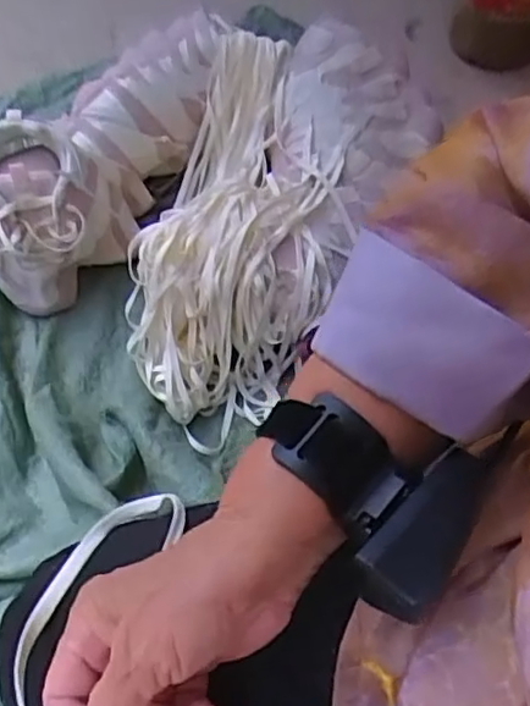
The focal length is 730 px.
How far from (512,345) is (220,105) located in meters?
0.831

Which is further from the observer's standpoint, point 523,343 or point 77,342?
point 77,342

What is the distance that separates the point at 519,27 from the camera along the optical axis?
4.132 feet

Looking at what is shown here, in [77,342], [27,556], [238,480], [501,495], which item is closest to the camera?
[238,480]

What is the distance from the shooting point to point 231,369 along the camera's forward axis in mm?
884

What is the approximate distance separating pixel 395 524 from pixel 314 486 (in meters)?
0.035

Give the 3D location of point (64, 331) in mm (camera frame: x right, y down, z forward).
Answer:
(-250, -25, 901)

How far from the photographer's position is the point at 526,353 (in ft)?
0.922

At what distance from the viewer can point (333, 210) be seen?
854 millimetres

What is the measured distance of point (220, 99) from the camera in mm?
1028

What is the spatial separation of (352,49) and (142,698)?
3.332 feet

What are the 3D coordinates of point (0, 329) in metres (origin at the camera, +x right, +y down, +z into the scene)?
(-0.324, -0.028, 0.887)

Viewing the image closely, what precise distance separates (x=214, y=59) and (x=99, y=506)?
650 millimetres

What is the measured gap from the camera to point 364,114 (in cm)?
96.9

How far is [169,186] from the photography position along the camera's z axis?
1.026 m

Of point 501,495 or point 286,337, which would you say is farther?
point 286,337

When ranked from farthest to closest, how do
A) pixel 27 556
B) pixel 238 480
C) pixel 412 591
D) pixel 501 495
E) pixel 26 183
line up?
pixel 26 183
pixel 27 556
pixel 501 495
pixel 238 480
pixel 412 591

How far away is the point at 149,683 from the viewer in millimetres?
266

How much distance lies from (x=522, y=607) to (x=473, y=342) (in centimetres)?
10.2

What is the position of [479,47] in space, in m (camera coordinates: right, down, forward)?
(0.357, -0.508, 1.261)

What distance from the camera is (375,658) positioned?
0.341 meters

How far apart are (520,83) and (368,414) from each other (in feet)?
4.062

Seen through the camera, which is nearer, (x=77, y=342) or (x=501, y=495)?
(x=501, y=495)
